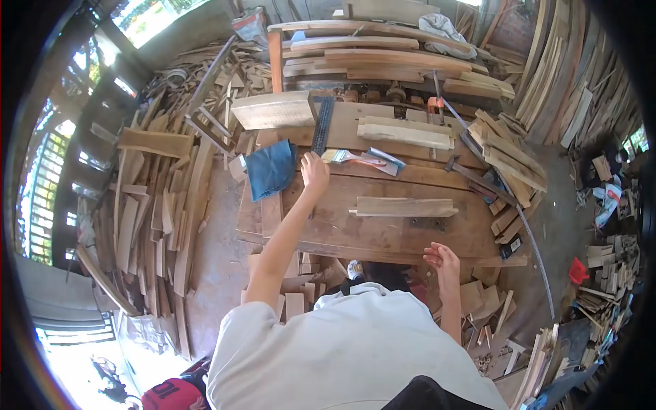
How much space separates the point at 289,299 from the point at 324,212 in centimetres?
104.0

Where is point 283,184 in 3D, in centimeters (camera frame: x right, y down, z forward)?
(-14.4, -5.4, 59.1)

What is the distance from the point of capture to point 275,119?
63.5cm

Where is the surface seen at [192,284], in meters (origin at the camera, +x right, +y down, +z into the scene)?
(-1.282, 0.740, 1.491)

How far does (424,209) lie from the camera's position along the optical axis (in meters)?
0.534

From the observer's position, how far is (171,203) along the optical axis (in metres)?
1.471

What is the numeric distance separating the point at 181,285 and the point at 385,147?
1.973m

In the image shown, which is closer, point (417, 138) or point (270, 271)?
point (270, 271)

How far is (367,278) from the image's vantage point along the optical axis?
1.255 m

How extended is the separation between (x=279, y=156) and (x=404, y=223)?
0.412m

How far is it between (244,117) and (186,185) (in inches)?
56.94

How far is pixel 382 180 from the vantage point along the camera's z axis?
1.956ft

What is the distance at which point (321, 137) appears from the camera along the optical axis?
65.4 cm

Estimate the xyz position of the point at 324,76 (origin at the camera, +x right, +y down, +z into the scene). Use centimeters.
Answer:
(-4.3, -56.5, 81.7)

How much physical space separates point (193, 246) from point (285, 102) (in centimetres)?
163.9

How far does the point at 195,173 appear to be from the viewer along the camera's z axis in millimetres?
1632

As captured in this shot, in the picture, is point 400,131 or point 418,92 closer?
point 400,131

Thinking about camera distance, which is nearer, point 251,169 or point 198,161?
point 251,169

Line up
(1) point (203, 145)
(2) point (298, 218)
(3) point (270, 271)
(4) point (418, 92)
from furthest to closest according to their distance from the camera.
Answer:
(1) point (203, 145) > (4) point (418, 92) > (2) point (298, 218) > (3) point (270, 271)

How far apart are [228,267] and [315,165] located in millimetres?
1387

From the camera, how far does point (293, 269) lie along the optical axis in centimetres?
128.0

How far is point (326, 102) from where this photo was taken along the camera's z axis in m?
0.686

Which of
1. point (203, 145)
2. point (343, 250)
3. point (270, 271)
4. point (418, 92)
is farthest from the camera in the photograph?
point (203, 145)
